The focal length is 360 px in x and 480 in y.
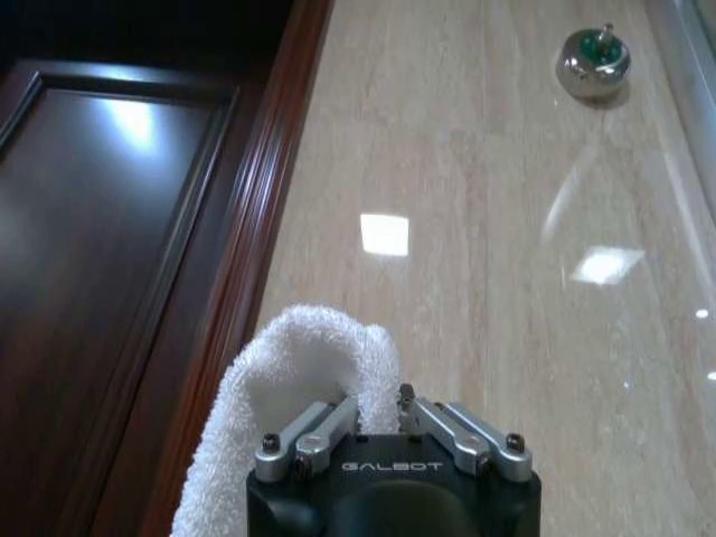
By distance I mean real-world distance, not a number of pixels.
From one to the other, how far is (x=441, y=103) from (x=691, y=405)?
38.1 centimetres

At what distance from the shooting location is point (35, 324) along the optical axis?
21.65 inches

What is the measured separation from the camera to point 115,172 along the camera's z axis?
63.2cm

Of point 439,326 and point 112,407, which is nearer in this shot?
point 439,326

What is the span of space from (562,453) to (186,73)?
78.3 cm

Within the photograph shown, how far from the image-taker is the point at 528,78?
51.2cm

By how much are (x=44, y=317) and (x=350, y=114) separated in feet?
1.73

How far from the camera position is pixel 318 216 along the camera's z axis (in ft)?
1.46

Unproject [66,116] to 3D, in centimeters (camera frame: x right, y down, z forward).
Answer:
(-57.7, -23.2, 69.6)

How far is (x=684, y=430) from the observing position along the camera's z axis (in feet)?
1.12

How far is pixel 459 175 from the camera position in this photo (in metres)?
0.46

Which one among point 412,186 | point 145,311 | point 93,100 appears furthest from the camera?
point 93,100

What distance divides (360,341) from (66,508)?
487 millimetres

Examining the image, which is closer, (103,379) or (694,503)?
(694,503)

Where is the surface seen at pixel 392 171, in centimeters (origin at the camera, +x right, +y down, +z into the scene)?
(3.9, -10.1, 46.5)

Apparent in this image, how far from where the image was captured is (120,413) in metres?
0.48

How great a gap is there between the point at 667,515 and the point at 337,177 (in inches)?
16.64

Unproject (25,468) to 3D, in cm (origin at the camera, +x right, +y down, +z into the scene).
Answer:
(-44.4, 19.0, 47.1)

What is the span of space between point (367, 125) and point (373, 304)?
7.93 inches

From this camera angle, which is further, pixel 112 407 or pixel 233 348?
pixel 112 407

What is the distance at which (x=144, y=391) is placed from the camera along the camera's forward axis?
1.598 feet

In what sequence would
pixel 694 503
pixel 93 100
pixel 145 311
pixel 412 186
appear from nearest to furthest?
pixel 694 503 < pixel 412 186 < pixel 145 311 < pixel 93 100

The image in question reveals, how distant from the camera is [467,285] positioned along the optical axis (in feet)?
1.33
